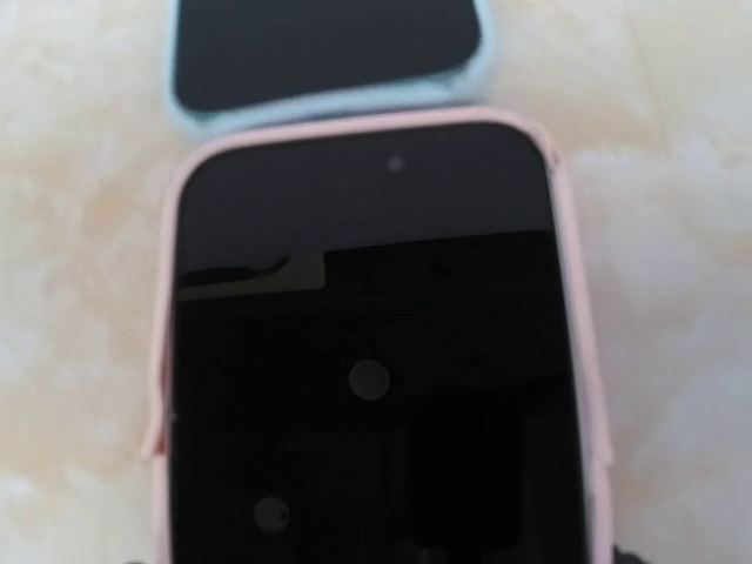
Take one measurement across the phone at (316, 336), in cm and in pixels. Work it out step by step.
True size ~ 8.1 cm
Edge pixels: (155, 336), (592, 336)
Size in pixels = 592 - 155 = 437 px
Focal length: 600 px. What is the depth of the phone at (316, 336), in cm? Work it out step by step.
Distance = focal length * true size / size in pixels = 600 * 8.1 / 437 = 11.1 cm
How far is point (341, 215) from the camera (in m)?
0.11
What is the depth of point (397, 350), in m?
0.10
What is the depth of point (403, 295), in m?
0.11
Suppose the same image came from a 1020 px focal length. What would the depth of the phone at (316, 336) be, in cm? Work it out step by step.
Distance = focal length * true size / size in pixels = 1020 * 8.1 / 437 = 18.9 cm
